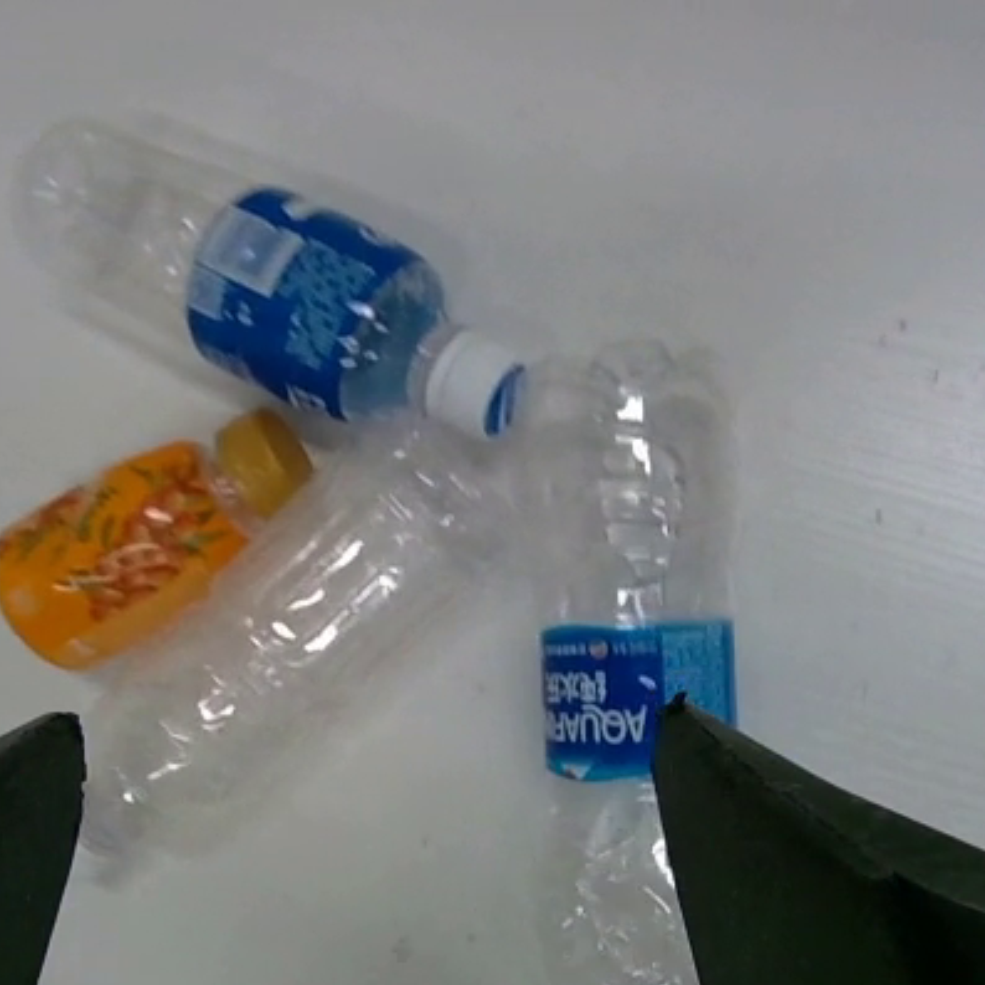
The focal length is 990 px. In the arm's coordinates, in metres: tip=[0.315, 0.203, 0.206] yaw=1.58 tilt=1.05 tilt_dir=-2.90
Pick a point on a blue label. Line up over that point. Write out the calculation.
Blue label: at (289, 274)
Where the gripper would land: (570, 727)
Offset right in the image: about -0.083 m
Offset up in the image: about 0.144 m
Image right, in the arm's axes = (cos(yaw), sin(yaw)) = (cos(1.58), sin(1.58)) = (-0.009, 1.000)
Image up, in the arm's axes = (-sin(yaw), cos(yaw)) = (-1.000, -0.009)
Move = offset right * image right + offset up * image up = -0.083 * (-0.009, 1.000) + 0.144 * (-1.000, -0.009) = (-0.143, -0.084) m
Target = tip + move = (0.315, 0.203) + (-0.143, -0.084) = (0.172, 0.119) m
Distance to move = sqrt((-0.143)^2 + (-0.084)^2) = 0.166 m
Lined up already (within 0.02 m)? 0.166 >= 0.02, so no
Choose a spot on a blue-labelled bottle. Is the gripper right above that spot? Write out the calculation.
Blue-labelled bottle: at (621, 470)
Where the gripper would land: (570, 727)
Offset right in the image: about 0.008 m
Offset up in the image: about 0.084 m
Image right, in the arm's axes = (cos(yaw), sin(yaw)) = (cos(1.58), sin(1.58)) = (-0.009, 1.000)
Image up, in the arm's axes = (-sin(yaw), cos(yaw)) = (-1.000, -0.009)
Move = offset right * image right + offset up * image up = 0.008 * (-0.009, 1.000) + 0.084 * (-1.000, -0.009) = (-0.084, 0.007) m
Target = tip + move = (0.315, 0.203) + (-0.084, 0.007) = (0.231, 0.210) m
Distance to move = sqrt((-0.084)^2 + 0.007^2) = 0.084 m
Lined up (within 0.02 m)? 0.084 >= 0.02, so no
